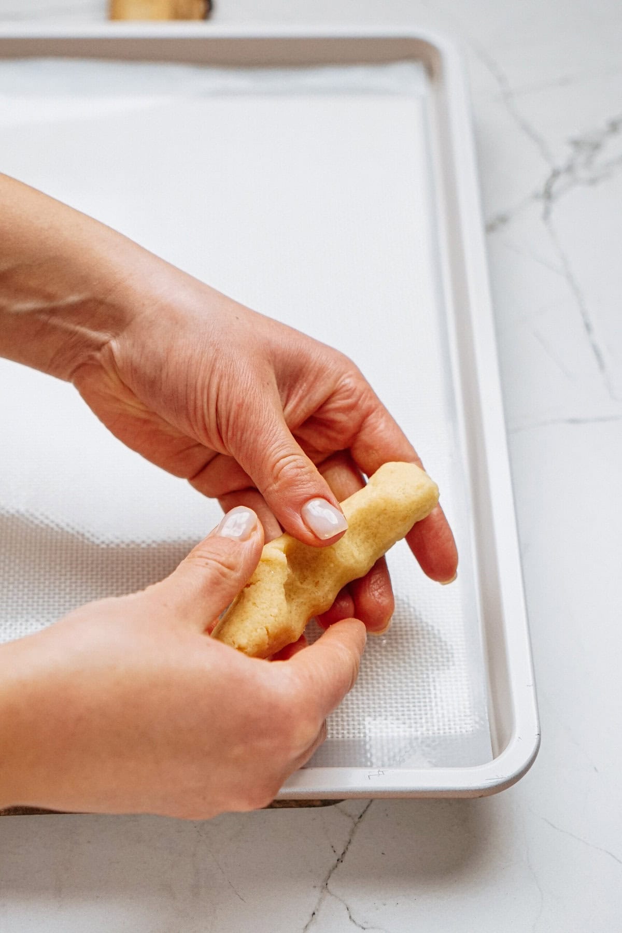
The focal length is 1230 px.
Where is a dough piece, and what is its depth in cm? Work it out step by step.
Position in the image: (324, 569)
Edge pixels: (226, 644), (427, 476)
Size in the image = √((427 − 226)² + (644 − 476)²) = 262 px
True size ≈ 9.0 cm
Depth = focal length × true size / size in the image = 1230 × 9.0 / 262 = 42.3 cm
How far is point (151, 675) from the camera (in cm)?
34.2
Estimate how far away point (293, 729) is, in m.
0.359
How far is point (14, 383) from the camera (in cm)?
49.5
